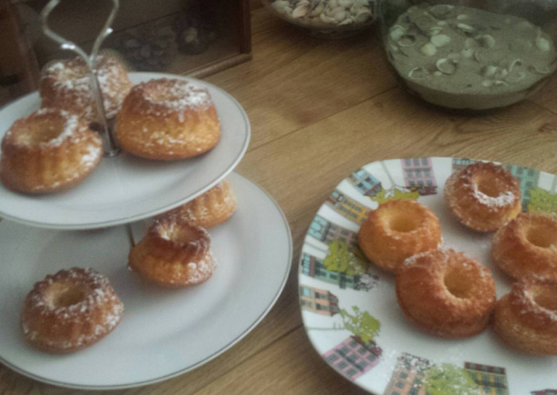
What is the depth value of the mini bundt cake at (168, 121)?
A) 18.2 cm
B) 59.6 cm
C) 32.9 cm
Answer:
B)
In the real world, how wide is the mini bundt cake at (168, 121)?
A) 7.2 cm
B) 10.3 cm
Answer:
A)
